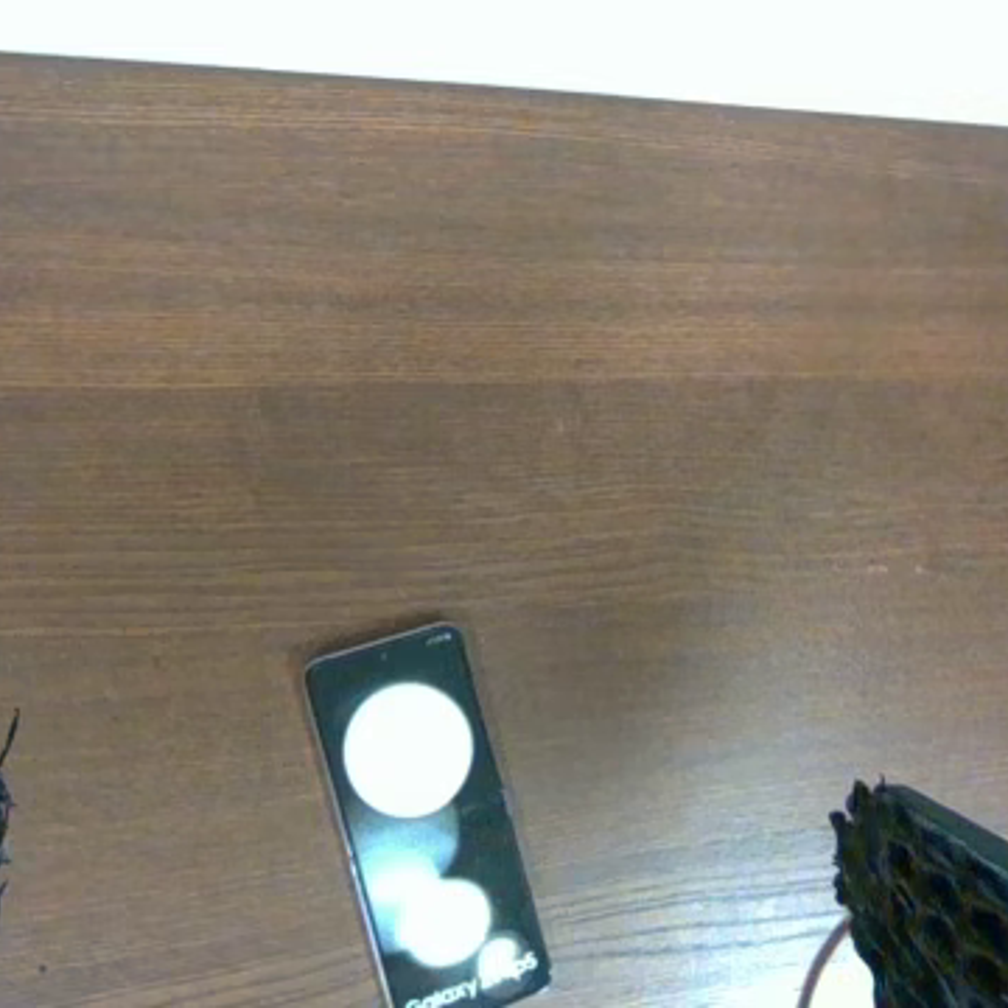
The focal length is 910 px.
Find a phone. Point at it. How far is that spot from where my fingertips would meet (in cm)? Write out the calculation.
Where the fingertips would meet: pixel (432, 827), depth ~ 9.5 cm
Phone: pixel (418, 788), depth ~ 38.9 cm
Forward = object depth - fingertip depth = 38.9 - 9.5 = 29.4 cm
Right of the fingertips ~ -0.9 cm
Down from the fingertips ~ 8.7 cm
Straight-line distance = sqrt(forward**2 + right**2 + down**2) = sqrt(29.4**2 + (-0.9)**2 + 8.7**2) = 30.7 cm
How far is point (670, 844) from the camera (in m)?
0.418
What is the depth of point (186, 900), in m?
0.365
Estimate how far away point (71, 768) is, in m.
0.361
